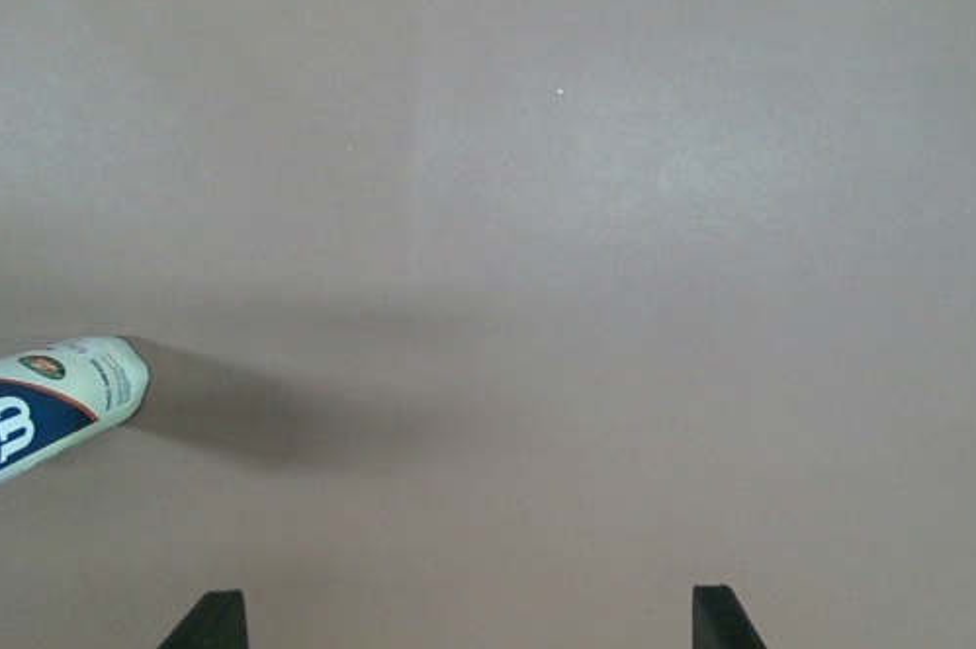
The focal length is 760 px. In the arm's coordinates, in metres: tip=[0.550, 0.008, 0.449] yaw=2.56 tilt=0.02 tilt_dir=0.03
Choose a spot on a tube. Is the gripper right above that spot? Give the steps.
Tube: at (6, 419)
Going straight down, the gripper lands at: (510, 329)
Gap right in the image ≈ -0.290 m
Gap up in the image ≈ -0.027 m
Image right, in the arm's axes = (cos(yaw), sin(yaw)) = (cos(2.56), sin(2.56)) = (-0.836, 0.549)
Image up, in the arm's axes = (-sin(yaw), cos(yaw)) = (-0.549, -0.836)
Move = gap right · image right + gap up · image up = -0.290 · (-0.836, 0.549) + (-0.027) · (-0.549, -0.836) = (0.257, -0.137) m
Target = tip + move = (0.550, 0.008) + (0.257, -0.137) = (0.807, -0.129) m
Length of the move = √(0.257² + (-0.137)²) = 0.291 m
Lined up (within 0.02 m)? 0.291 ≥ 0.02, so no
